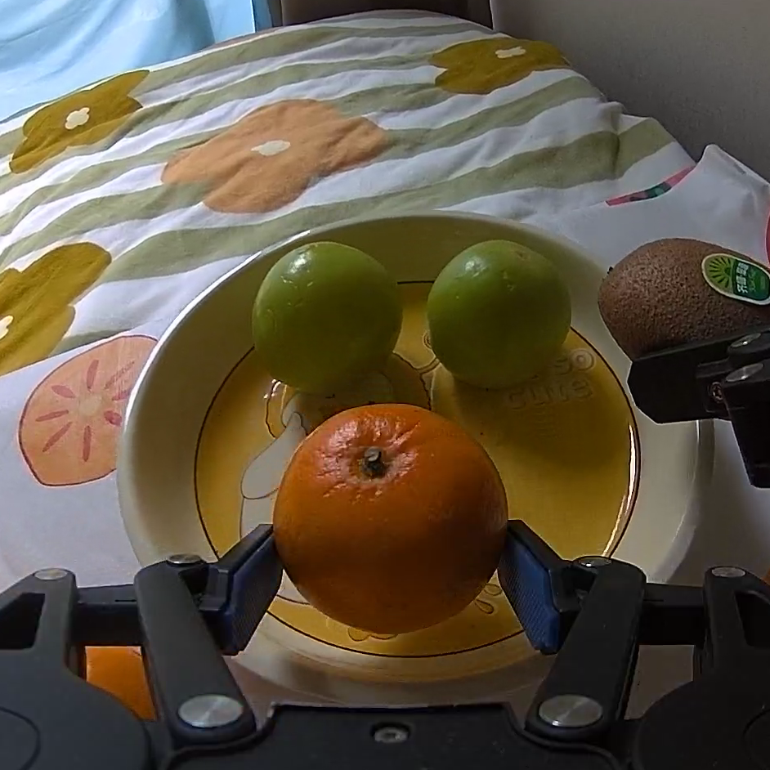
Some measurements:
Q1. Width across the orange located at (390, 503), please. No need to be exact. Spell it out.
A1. five centimetres

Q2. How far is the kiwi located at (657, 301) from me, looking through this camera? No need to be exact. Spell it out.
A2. fourteen centimetres

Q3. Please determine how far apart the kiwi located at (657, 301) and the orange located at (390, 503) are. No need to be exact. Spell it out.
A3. eight centimetres

